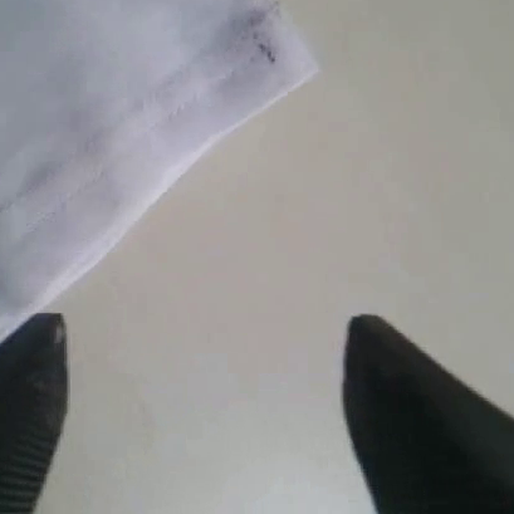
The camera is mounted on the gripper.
The fabric at [21, 73] lies to the gripper's left.
Along where the gripper points, the separation between its tips and the fabric at [21, 73] is 52 millimetres.
From the hand camera's perspective, the fabric at [21, 73] is offset from the gripper centerline by 45 millimetres up.
